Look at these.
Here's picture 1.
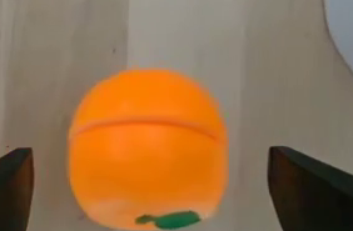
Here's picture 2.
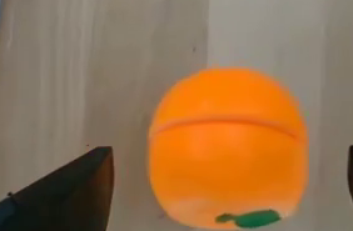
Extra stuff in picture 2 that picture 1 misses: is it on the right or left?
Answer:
Left.
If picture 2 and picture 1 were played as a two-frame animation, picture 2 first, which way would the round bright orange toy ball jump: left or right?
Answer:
Left.
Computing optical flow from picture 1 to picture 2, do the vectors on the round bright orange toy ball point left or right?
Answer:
Right.
